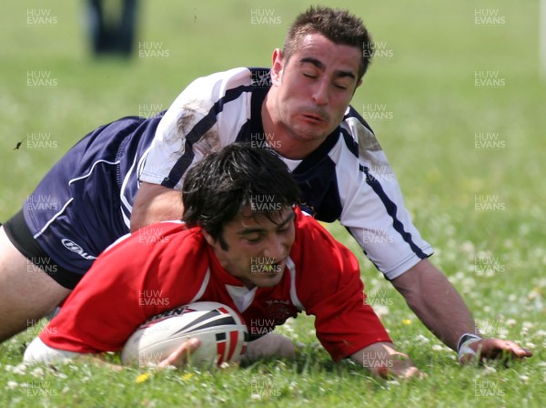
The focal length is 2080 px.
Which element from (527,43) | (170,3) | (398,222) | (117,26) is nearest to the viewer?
(398,222)

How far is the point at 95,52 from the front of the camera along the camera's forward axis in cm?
5487

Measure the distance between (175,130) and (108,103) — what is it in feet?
83.7

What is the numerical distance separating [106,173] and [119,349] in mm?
2302

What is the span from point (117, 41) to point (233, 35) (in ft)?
49.3

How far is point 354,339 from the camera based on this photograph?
1027 cm

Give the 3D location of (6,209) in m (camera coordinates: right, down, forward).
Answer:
(-2.71, 0.05, 21.17)

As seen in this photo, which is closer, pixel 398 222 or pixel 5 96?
pixel 398 222

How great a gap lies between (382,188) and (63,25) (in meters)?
60.6

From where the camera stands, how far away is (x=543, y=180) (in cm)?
2606

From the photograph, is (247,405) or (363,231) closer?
(247,405)

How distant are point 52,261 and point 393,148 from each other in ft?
62.3

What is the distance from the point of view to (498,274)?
16.4 m

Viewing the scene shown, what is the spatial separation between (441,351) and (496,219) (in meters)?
9.43

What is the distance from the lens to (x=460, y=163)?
2850cm

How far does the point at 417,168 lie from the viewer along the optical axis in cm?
2737

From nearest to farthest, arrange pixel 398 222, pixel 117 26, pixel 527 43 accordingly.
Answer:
pixel 398 222 → pixel 117 26 → pixel 527 43

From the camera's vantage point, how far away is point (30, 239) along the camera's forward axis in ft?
39.2

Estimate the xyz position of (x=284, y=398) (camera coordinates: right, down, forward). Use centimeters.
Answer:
(5, 84, 901)

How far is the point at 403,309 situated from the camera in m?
14.4

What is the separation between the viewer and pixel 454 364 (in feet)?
34.2

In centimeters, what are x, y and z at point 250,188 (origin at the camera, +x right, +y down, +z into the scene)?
(-10, -7, 961)

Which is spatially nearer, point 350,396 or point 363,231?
point 350,396
